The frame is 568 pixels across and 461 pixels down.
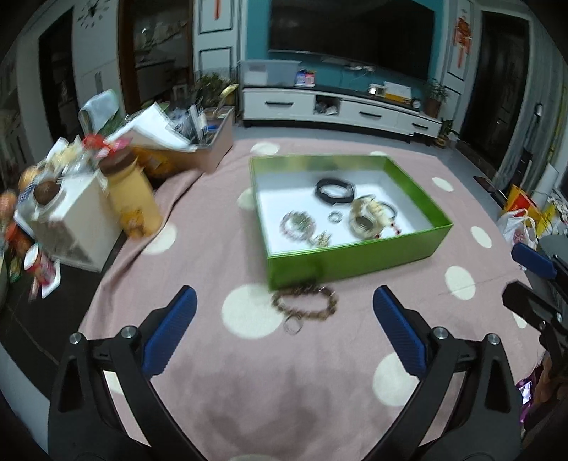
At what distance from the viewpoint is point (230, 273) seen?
27.1cm

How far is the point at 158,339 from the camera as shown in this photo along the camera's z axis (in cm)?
6.4

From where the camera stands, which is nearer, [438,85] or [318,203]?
[318,203]

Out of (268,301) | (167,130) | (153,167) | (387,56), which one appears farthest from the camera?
(387,56)

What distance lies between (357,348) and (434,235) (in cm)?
18.5

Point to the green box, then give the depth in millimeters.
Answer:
(355, 261), 245 millimeters

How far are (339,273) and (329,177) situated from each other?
0.679 feet

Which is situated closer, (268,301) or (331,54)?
(268,301)

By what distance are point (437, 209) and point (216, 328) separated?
35.3cm

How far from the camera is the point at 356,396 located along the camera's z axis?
0.164 metres

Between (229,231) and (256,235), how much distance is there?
4.3 cm

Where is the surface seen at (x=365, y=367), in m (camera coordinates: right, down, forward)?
(0.089, 0.156, 0.189)

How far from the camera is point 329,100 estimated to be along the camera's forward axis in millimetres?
1710

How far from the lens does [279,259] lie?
21.0cm

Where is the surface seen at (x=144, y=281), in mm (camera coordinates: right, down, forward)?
(-189, 77, 246)

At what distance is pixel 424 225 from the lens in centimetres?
31.8

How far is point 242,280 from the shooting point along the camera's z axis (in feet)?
0.869

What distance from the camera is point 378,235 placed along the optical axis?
324mm

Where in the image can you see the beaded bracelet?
(304, 305)
